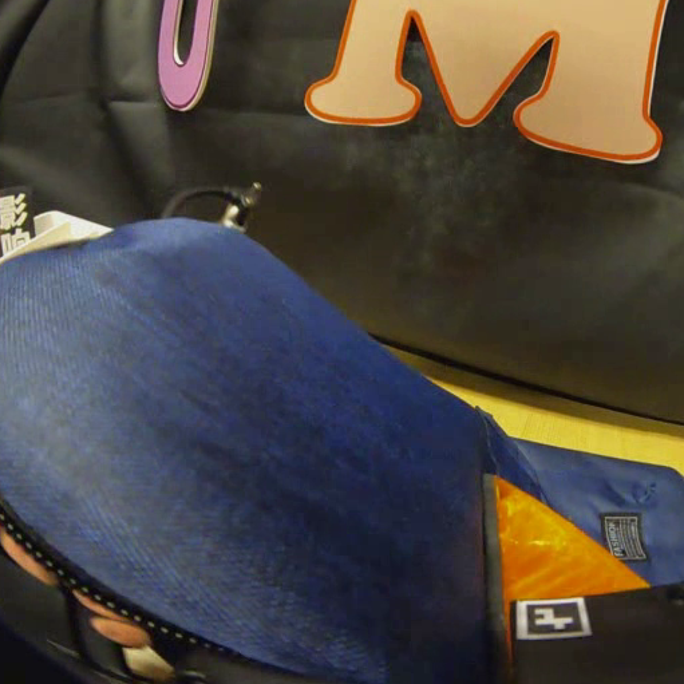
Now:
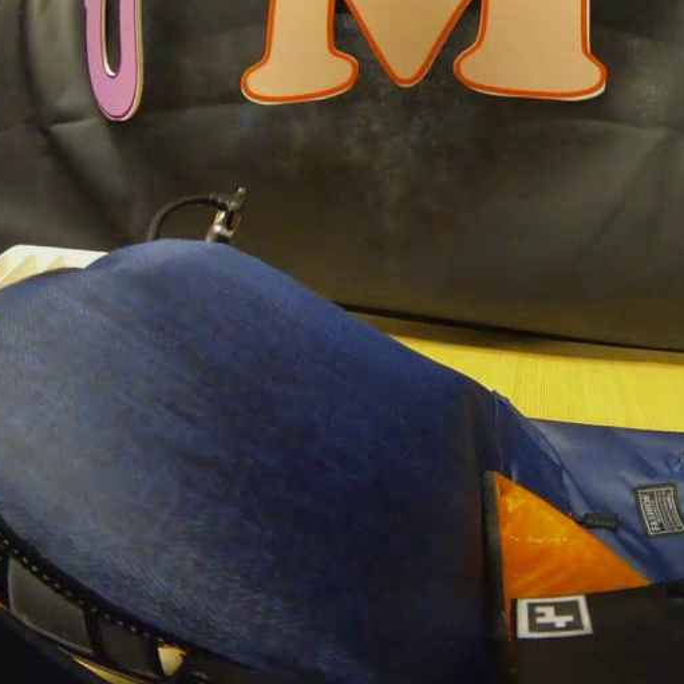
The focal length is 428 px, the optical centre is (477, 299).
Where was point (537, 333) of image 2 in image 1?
[550, 389]
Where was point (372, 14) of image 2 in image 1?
[443, 46]
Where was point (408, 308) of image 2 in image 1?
[427, 346]
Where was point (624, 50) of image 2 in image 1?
[682, 115]
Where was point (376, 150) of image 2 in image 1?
[425, 186]
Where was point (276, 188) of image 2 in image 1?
[316, 204]
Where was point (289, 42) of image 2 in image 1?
[358, 62]
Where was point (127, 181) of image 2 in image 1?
[175, 171]
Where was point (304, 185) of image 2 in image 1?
[348, 208]
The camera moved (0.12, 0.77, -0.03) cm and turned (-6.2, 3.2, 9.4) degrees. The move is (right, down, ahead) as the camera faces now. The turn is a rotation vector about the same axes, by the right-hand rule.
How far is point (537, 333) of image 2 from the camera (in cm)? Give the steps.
In image 1: (550, 389)
Lens distortion: too large to triangulate
Estimated depth ≈ 53.1 cm
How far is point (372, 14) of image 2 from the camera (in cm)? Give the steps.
In image 1: (443, 46)
Lens distortion: too large to triangulate
Estimated depth ≈ 30.6 cm
